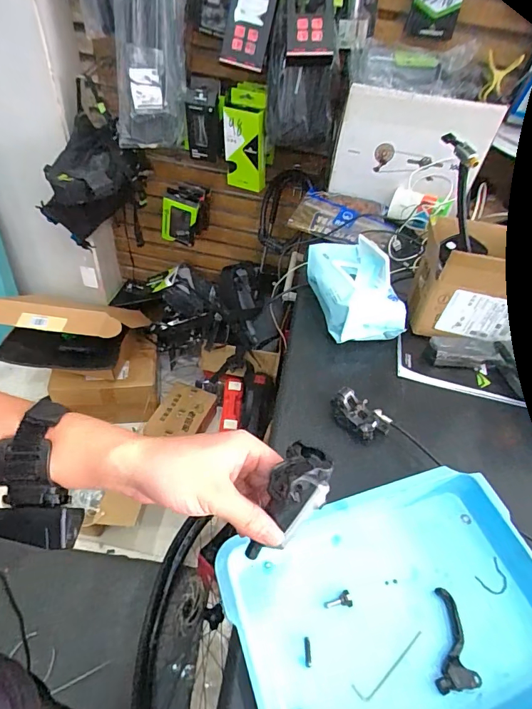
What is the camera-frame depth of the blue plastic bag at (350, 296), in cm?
67.4
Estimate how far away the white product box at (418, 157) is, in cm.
89.5
